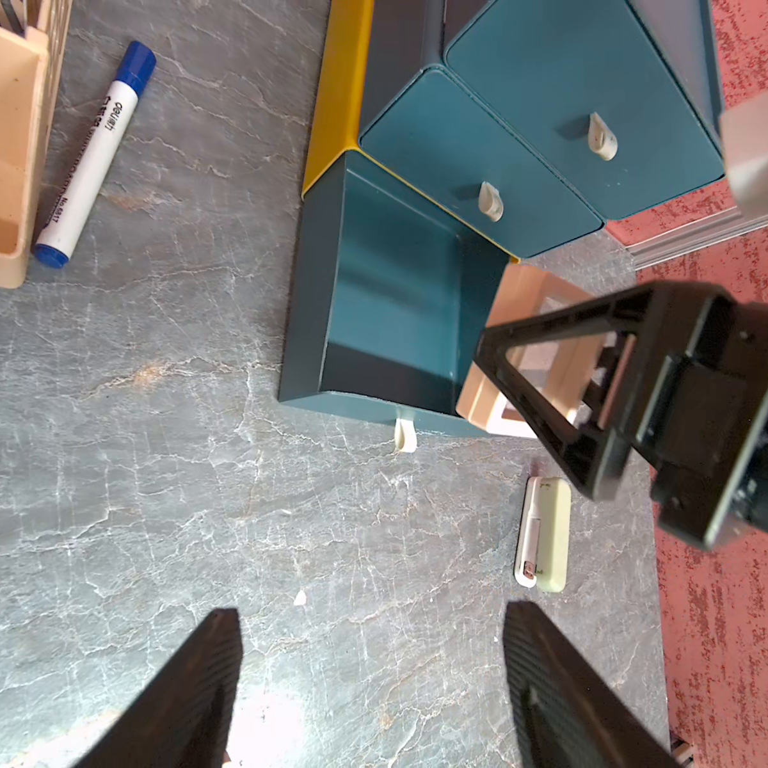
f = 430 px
wrist cam: the drawer at column 440, row 139 above or below the jaws' center line, how far
A. up 9.2 cm
B. down 9.2 cm
A. up 9.2 cm
Do I correct left or right to get aligned with the marker pen at column 60, row 235?
A. right
B. left
B. left
How far forward until the jaws are level with the marker pen at column 60, row 235?
A. 63.1 cm
B. 121.1 cm
C. 32.9 cm
D. 17.2 cm
D. 17.2 cm
What's the vertical misalignment between the gripper heading and the marker pen at column 60, row 235, seen in the wrist cam?
A. up 5.0 cm
B. down 5.0 cm
A. up 5.0 cm
quick check: the drawer at column 440, row 139 left or right of the tool tip
A. left
B. right
B. right
Depth estimate for the drawer at column 440, row 139, please.
A. 78.2 cm
B. 27.4 cm
C. 46.3 cm
D. 16.2 cm
B. 27.4 cm
